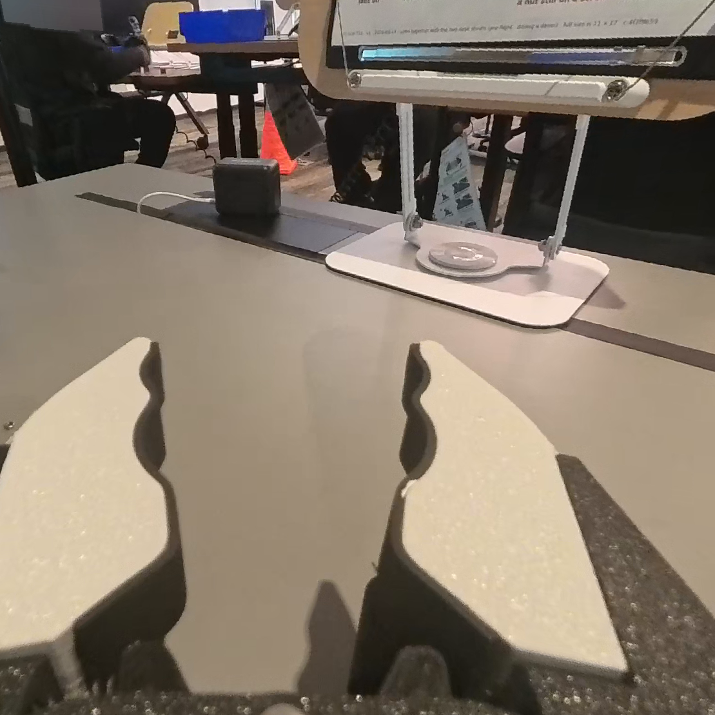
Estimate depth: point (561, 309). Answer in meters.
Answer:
~0.438 meters
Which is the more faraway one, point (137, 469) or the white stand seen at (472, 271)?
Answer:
The white stand seen at (472, 271)
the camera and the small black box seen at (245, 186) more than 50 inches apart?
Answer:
No
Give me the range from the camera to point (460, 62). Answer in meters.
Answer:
~0.408 meters
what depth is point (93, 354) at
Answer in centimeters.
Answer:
~35.9 centimeters
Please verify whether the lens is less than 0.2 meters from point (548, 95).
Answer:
No
